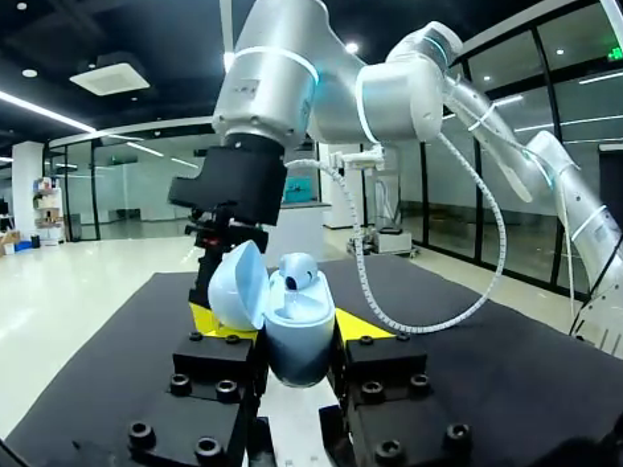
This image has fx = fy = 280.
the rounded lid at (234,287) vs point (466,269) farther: point (466,269)
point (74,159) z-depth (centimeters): 411
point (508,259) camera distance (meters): 2.20
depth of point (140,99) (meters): 3.75
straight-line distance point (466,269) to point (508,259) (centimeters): 46
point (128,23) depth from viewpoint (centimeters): 184
